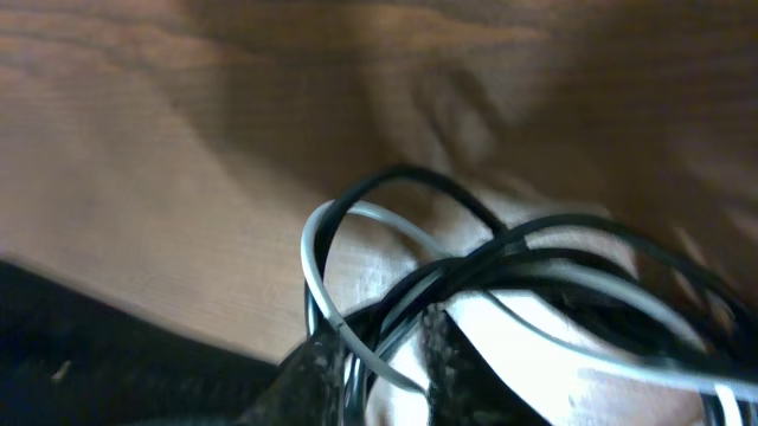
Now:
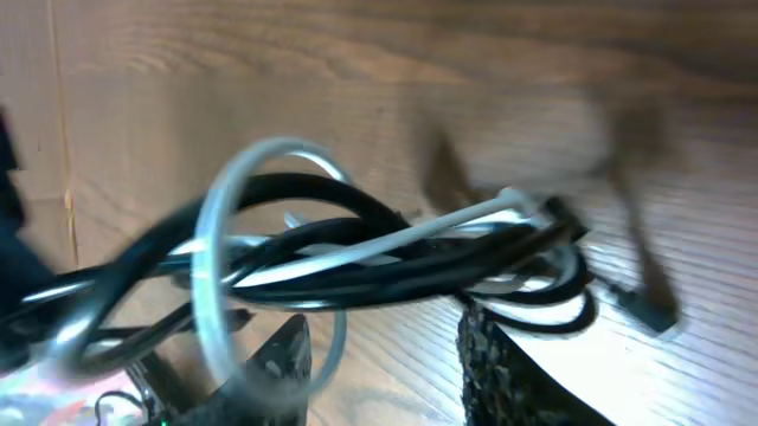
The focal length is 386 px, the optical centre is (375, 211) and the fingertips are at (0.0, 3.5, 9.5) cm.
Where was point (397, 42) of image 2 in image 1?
[175, 22]
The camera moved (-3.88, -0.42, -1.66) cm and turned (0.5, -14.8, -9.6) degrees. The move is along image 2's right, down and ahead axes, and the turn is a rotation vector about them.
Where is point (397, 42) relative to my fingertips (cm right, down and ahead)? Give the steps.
Same point in image 1: (175, 22)
Lens distortion: small
Corrected for the turn = (175, 22) rotated by (-0.5, 14.8, 9.6) degrees = (319, 21)
Shift in x = 319 − 397 = -78 px
Pixels from centre = 319 − 375 = -56 px
Depth = (focal length × move right − pixels from centre × move ahead) ÷ shift = (386 × (-3.88) − (-56) × (-1.66)) ÷ (-78) = (-1497.68 − 92.96) ÷ (-78) = -1590.64 ÷ (-78) = 20.4 cm
Right of the camera = (x − centre x) × depth ÷ focal length = (397 − 375) × 20.4 ÷ 386 = 1.2 cm
Down from the camera = (y − centre y) × depth ÷ focal length = (42 − 211) × 20.4 ÷ 386 = -8.9 cm
From the fingertips = (right, down, depth) − fingertips = (1.2, -8.9, 20.4) − (0.0, 3.5, 9.5) = (1.2, -12.4, 10.9) cm
Between the fingers? no
